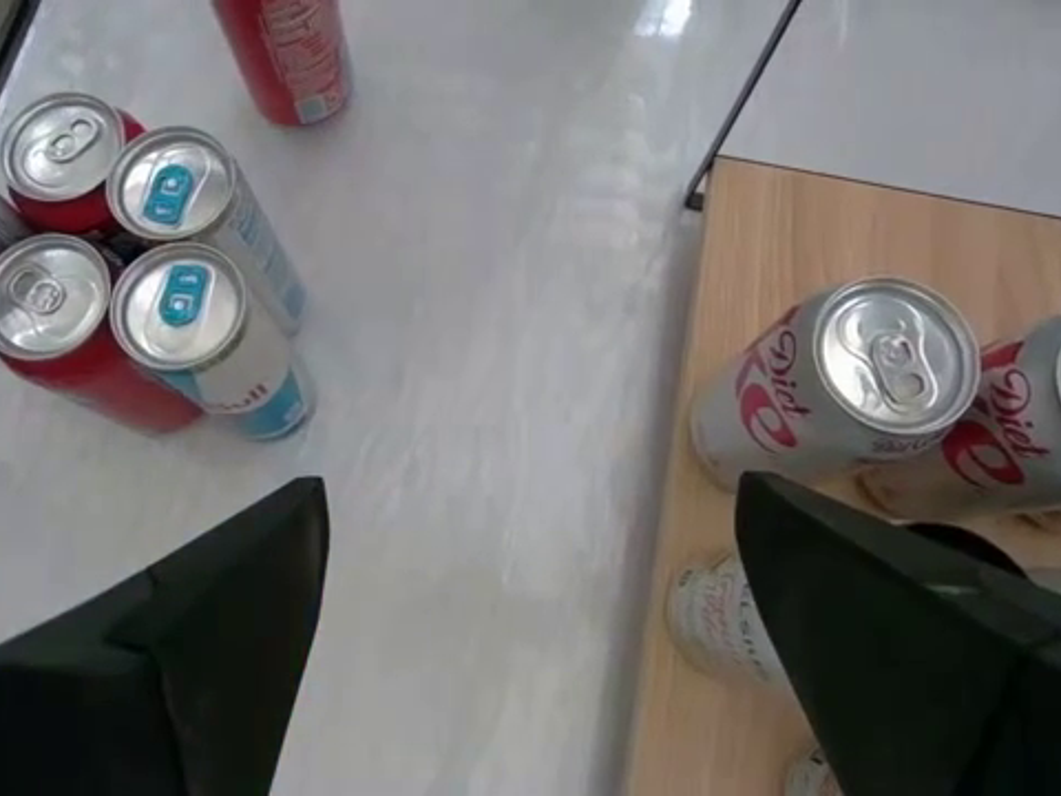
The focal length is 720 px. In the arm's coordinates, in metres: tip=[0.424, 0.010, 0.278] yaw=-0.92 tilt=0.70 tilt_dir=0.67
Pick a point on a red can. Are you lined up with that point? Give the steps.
Red can: at (47, 286)
Where the gripper would land if lowered vertically: (487, 611)
Gap right in the image ≈ -0.179 m
Gap up in the image ≈ 0.118 m
Image right, in the arm's axes = (cos(yaw), sin(yaw)) = (cos(-0.92), sin(-0.92)) = (0.606, -0.796)
Image up, in the arm's axes = (-sin(yaw), cos(yaw)) = (0.796, 0.606)
Move = gap right · image right + gap up · image up = -0.179 · (0.606, -0.796) + 0.118 · (0.796, 0.606) = (-0.015, 0.214) m
New position = tip + move = (0.424, 0.010) + (-0.015, 0.214) = (0.409, 0.224) m
Distance to move = √((-0.015)² + 0.214²) = 0.215 m
Lined up (within 0.02 m)? 0.215 ≥ 0.02, so no
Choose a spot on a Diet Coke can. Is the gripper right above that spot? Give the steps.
Diet Coke can: at (1057, 441)
Where the gripper would land if lowered vertically: (487, 611)
Gap right in the image ≈ 0.184 m
Gap up in the image ≈ 0.046 m
Image right, in the arm's axes = (cos(yaw), sin(yaw)) = (cos(-0.92), sin(-0.92)) = (0.606, -0.796)
Image up, in the arm's axes = (-sin(yaw), cos(yaw)) = (0.796, 0.606)
Move = gap right · image right + gap up · image up = 0.184 · (0.606, -0.796) + 0.046 · (0.796, 0.606) = (0.148, -0.119) m
New position = tip + move = (0.424, 0.010) + (0.148, -0.119) = (0.572, -0.109) m
Distance to move = √(0.148² + (-0.119)²) = 0.190 m
Lined up (within 0.02 m)? 0.190 ≥ 0.02, so no
